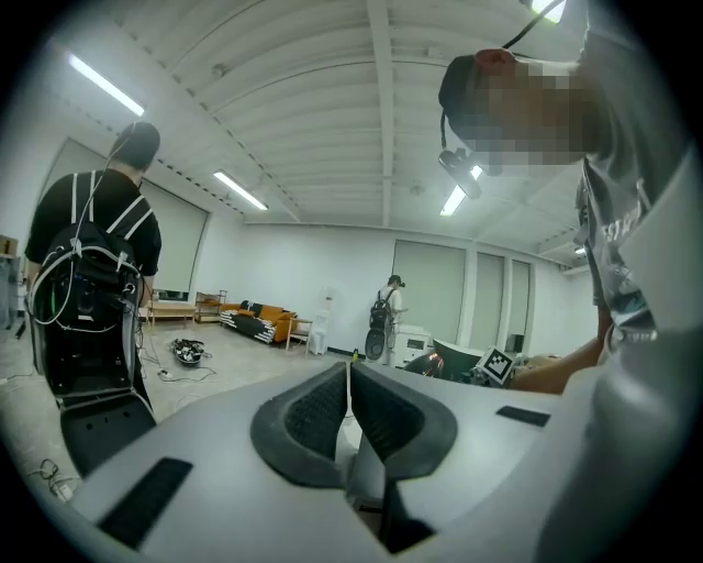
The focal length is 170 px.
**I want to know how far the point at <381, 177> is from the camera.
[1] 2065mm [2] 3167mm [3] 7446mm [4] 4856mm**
[1]

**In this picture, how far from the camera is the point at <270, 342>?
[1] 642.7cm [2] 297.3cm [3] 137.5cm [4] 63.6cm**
[2]

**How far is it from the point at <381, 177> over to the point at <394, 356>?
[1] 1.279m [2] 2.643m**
[2]

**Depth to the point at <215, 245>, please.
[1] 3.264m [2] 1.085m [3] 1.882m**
[1]

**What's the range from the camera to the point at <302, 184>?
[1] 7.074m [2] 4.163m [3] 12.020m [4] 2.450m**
[4]

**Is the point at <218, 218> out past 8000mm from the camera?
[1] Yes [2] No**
[2]

